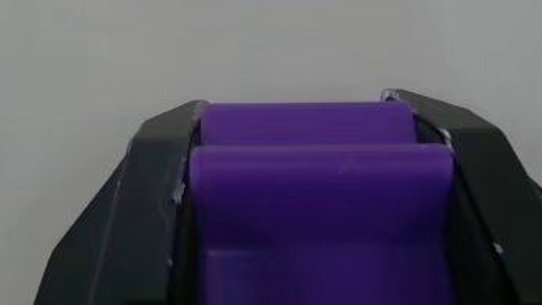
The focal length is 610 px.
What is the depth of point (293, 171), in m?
0.067
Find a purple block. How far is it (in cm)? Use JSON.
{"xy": [323, 260], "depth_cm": 6.9}
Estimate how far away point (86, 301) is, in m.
0.057
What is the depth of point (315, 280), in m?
0.068
